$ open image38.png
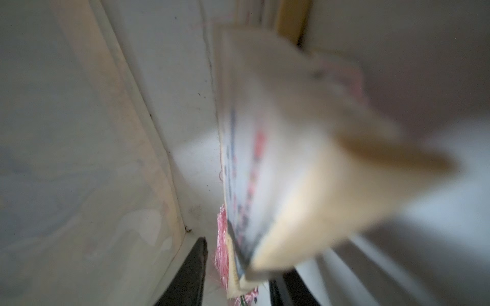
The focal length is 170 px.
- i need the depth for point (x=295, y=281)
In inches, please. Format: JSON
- {"result_in": 2.5}
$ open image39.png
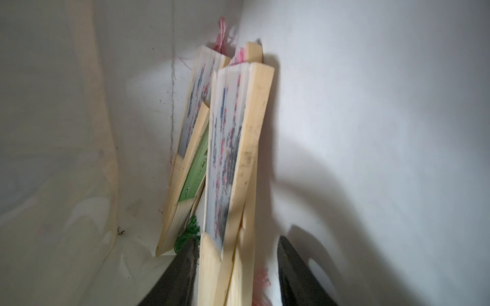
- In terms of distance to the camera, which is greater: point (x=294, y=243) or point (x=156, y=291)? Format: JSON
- {"result": "point (x=294, y=243)"}
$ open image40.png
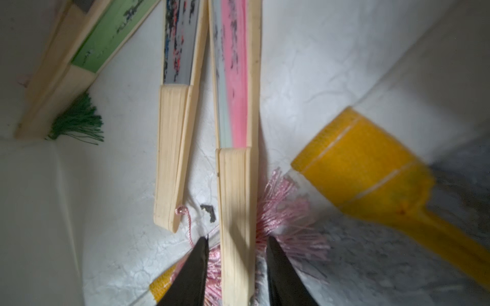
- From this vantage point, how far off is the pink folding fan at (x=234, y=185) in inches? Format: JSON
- {"result_in": 4.2}
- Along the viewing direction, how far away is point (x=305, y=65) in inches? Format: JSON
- {"result_in": 4.1}
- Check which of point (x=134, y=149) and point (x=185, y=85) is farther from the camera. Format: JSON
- {"result": "point (x=134, y=149)"}
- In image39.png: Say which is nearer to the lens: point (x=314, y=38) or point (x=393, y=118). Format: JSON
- {"result": "point (x=393, y=118)"}
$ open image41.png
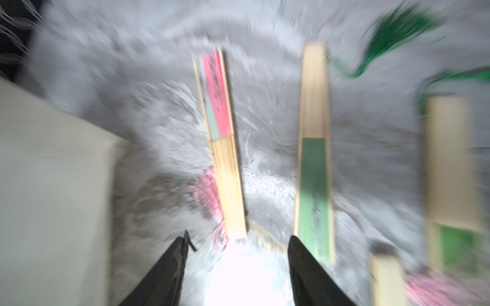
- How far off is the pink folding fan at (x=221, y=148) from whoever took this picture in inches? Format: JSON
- {"result_in": 8.1}
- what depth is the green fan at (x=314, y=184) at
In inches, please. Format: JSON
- {"result_in": 6.8}
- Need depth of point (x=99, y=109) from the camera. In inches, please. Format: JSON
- {"result_in": 10.7}
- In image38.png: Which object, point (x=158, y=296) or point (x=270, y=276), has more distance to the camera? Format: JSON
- {"result": "point (x=158, y=296)"}
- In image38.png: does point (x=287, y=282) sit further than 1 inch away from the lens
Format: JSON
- {"result": true}
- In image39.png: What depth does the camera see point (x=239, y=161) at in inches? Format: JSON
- {"result_in": 3.9}
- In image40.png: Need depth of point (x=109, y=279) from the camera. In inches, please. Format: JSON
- {"result_in": 6.5}
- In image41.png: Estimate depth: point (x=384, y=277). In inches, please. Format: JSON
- {"result_in": 5.6}
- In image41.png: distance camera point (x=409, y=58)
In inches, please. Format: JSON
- {"result_in": 6.7}
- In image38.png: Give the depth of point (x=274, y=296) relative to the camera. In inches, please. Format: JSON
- {"result_in": 3.1}
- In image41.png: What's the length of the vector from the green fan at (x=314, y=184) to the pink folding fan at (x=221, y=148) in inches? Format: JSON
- {"result_in": 4.3}
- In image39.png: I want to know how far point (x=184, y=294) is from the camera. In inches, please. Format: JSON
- {"result_in": 3.0}
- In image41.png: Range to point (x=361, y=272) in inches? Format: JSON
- {"result_in": 6.0}
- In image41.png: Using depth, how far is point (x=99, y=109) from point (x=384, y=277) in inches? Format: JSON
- {"result_in": 15.7}
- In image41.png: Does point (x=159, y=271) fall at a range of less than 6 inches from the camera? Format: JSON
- {"result": true}
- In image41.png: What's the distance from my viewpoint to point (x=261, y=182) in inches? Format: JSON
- {"result_in": 7.4}
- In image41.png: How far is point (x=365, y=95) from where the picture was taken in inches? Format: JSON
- {"result_in": 6.9}
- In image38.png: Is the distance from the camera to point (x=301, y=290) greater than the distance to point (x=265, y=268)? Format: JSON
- {"result": false}
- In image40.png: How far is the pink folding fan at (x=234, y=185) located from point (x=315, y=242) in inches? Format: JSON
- {"result_in": 2.3}
